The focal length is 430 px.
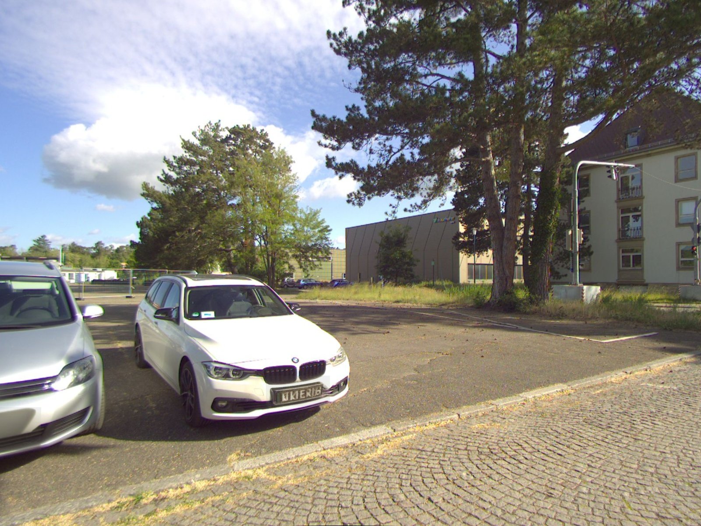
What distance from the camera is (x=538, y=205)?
1690cm

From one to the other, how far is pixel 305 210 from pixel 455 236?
51.7 feet

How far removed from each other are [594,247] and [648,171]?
766 centimetres

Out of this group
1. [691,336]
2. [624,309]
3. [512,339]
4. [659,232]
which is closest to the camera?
[512,339]

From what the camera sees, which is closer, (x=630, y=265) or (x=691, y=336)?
(x=691, y=336)

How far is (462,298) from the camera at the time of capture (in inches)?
738

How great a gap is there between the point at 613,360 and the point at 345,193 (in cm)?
1283

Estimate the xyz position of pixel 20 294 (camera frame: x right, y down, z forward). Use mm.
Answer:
(-3890, 359, 5049)

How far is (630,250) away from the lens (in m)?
42.0

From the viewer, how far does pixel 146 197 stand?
4498 cm

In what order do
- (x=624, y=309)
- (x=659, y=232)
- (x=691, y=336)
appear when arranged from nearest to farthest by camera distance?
(x=691, y=336), (x=624, y=309), (x=659, y=232)

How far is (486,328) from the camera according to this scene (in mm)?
10856

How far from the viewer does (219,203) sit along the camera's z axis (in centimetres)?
4565

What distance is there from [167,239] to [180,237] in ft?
9.95

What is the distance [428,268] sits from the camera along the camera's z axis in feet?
198

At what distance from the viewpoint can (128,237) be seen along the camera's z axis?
235ft

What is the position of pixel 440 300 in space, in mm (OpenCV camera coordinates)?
(3987, 1573, 19135)

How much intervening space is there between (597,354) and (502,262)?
9.20m

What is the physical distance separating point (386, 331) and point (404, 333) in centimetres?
46

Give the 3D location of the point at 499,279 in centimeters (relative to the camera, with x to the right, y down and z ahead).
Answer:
(586, 62, 1709)

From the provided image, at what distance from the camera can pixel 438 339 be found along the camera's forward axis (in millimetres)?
9159

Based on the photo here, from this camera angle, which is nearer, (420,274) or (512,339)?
(512,339)

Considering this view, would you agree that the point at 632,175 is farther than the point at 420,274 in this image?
No
